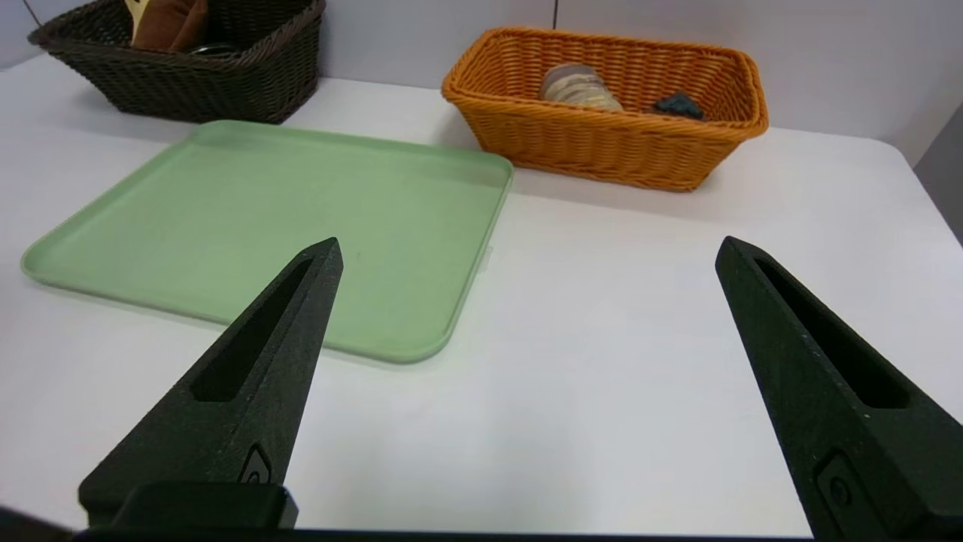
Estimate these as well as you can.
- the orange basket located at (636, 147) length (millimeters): 286
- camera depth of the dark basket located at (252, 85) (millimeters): 540
